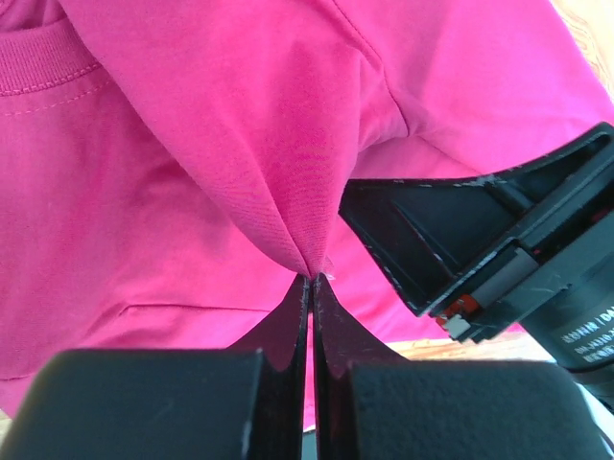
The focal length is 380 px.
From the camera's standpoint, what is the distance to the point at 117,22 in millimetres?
126

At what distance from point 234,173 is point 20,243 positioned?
88 mm

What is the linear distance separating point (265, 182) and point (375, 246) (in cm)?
6.5

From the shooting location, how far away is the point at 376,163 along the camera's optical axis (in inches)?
9.41

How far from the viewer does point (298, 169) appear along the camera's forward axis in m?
0.161

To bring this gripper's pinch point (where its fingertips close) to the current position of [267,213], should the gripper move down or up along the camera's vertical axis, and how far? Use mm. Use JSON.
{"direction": "up", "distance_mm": 28}

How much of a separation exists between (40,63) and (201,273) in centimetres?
11.1

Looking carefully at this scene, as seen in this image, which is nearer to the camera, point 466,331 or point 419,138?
point 466,331

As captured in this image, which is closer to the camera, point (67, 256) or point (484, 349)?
point (67, 256)

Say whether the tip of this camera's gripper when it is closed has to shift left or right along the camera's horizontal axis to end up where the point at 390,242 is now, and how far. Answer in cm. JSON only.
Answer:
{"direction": "right", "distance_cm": 3.8}

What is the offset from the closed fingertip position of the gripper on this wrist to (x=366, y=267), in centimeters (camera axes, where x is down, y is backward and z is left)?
(0.5, -12.2, -3.9)

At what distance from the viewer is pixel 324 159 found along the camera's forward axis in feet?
0.530

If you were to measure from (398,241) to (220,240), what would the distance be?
0.091 m

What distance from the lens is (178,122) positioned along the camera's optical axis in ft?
0.463

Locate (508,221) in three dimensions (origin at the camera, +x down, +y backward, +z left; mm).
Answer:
(-4, -151, -79)

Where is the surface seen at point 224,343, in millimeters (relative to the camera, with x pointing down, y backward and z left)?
(66, -221, 53)

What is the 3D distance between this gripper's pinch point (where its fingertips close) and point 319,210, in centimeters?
3.0

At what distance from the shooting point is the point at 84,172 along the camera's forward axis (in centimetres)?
14.9

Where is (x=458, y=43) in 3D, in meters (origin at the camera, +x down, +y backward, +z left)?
(-0.123, -0.240, -0.094)

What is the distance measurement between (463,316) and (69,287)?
0.170m

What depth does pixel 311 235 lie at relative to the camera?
14.7cm

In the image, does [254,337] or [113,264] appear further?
[113,264]

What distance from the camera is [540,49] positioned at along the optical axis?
29.2 centimetres

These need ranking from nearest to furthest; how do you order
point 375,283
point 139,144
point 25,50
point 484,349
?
point 25,50, point 139,144, point 375,283, point 484,349

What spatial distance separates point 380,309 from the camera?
29.7 cm

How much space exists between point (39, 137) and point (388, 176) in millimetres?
188

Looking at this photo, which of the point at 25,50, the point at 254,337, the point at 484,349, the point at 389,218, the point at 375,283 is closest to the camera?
the point at 254,337
